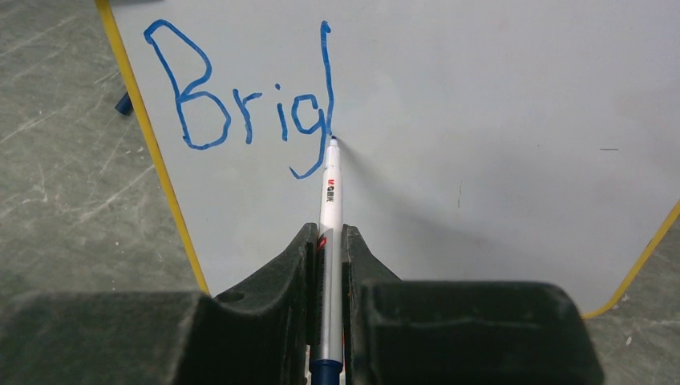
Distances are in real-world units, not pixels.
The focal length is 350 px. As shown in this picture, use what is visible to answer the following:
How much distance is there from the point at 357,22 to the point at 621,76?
0.145 metres

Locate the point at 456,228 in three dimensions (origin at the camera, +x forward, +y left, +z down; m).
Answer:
(0.245, -0.078, 0.026)

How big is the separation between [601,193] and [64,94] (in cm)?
53.6

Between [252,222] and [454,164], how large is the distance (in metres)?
0.140

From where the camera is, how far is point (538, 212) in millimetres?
238

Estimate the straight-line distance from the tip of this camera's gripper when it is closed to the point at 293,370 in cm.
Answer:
7.2

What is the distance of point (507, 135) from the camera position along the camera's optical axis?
0.671ft

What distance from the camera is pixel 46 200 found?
1.190 ft

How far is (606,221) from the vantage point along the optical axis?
242 mm

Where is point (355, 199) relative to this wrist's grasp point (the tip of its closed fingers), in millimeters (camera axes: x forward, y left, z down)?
(81, -12, -13)

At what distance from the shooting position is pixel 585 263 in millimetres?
267

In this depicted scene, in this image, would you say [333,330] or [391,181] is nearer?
[333,330]

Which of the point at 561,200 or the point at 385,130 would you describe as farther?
the point at 561,200

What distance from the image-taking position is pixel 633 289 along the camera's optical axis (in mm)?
346

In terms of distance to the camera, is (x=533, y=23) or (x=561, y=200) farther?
(x=561, y=200)

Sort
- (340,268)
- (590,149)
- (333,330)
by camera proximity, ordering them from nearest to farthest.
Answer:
(333,330) < (340,268) < (590,149)

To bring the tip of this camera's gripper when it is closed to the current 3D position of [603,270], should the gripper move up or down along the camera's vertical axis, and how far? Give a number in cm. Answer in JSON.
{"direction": "down", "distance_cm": 4.4}

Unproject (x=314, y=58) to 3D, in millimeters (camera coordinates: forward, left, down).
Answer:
(180, 17, -69)

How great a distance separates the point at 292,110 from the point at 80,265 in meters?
0.304

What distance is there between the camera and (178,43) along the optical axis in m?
0.177

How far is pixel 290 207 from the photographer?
0.769ft

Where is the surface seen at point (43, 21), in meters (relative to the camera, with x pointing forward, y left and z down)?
(0.425, 0.373, -0.209)

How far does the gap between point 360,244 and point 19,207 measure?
0.422 meters

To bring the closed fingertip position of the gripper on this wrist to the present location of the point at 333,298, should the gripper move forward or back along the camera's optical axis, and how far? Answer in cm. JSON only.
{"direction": "back", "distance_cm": 3.7}

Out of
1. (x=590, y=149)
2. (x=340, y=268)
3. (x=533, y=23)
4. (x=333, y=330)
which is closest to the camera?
(x=333, y=330)

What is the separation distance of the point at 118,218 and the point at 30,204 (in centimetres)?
9.5

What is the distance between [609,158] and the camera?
0.700 feet
